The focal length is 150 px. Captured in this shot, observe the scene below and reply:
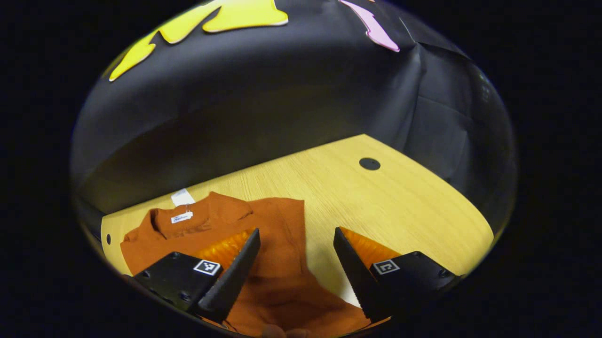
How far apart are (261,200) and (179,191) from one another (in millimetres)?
223

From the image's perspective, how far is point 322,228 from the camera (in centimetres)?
21.0

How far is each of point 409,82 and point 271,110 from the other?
561mm

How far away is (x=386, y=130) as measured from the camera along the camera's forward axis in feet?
1.477

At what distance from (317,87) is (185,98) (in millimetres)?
242

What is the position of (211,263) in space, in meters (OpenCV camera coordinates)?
(-0.058, 0.068, 0.068)

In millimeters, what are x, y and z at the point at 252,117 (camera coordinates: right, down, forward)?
(-84, -110, 239)

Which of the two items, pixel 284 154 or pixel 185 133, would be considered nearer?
pixel 185 133

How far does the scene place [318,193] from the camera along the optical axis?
0.273 meters

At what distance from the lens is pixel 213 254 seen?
0.279 feet

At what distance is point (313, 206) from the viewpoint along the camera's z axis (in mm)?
248

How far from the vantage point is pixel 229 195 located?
0.911 feet

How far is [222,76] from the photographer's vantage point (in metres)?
0.157

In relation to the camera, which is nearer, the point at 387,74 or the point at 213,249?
the point at 213,249

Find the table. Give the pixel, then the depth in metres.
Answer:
(390, 201), 0.239 metres

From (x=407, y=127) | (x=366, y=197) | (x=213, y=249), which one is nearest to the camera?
(x=213, y=249)

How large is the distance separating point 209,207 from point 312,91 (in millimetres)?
322

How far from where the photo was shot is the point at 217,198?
256mm

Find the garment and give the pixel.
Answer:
(278, 263)
